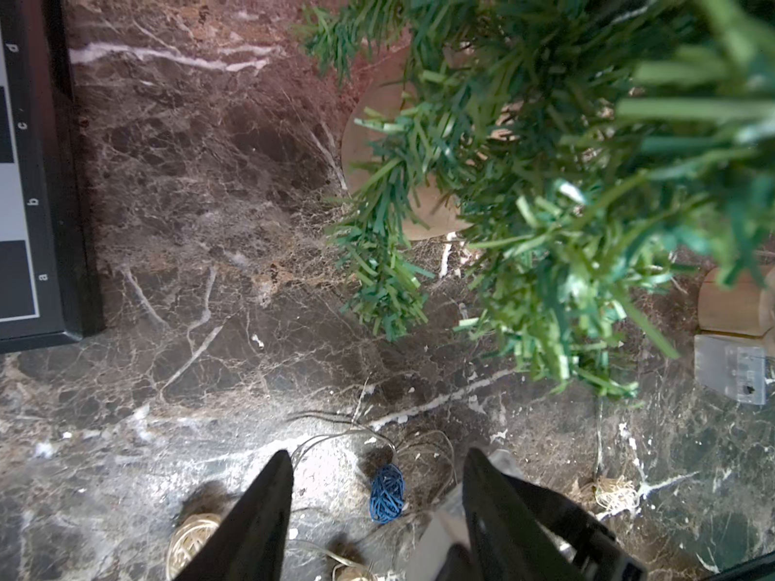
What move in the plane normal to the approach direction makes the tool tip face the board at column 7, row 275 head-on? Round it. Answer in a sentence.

The alignment correction needed for the board in the gripper's frame is 6in to the left and 1in up.

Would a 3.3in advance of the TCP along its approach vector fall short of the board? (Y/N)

N.

